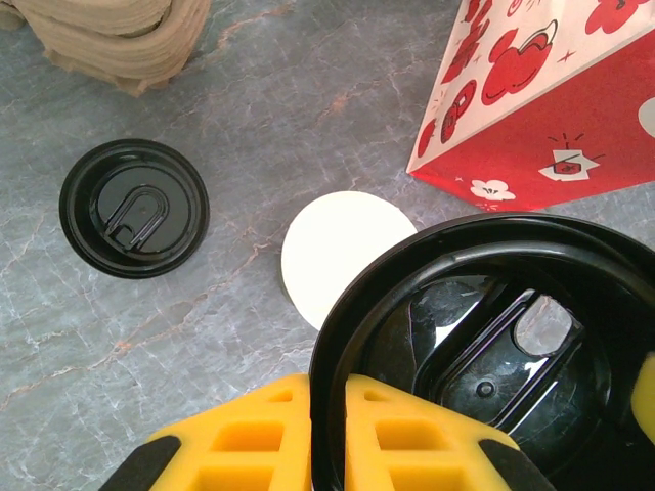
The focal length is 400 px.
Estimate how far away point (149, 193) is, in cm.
27.2
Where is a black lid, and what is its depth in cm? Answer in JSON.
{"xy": [133, 199], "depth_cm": 26.9}
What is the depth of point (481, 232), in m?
0.085
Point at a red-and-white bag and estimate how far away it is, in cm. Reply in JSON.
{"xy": [539, 118], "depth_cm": 23.9}
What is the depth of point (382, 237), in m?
0.244
